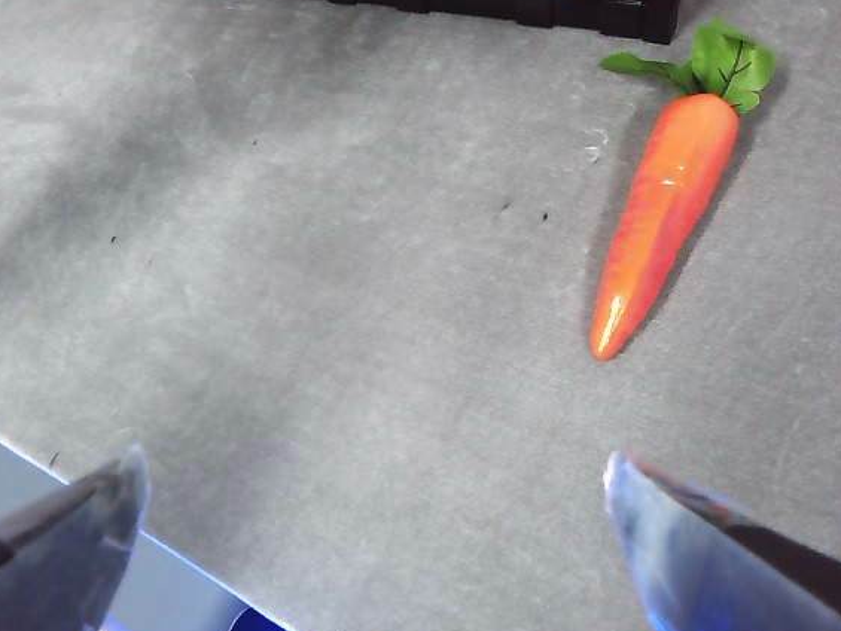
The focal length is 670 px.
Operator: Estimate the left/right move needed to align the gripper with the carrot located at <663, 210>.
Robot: right by 135 mm
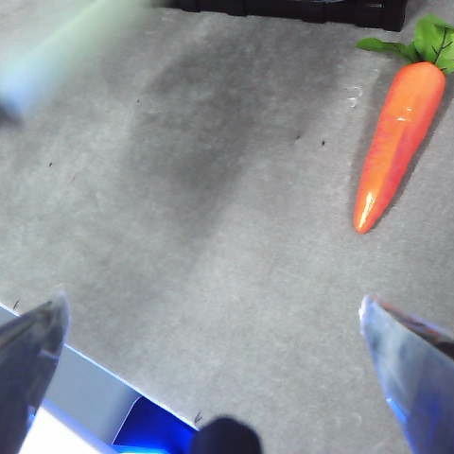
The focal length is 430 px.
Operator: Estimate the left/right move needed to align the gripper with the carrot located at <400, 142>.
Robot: right by 137 mm
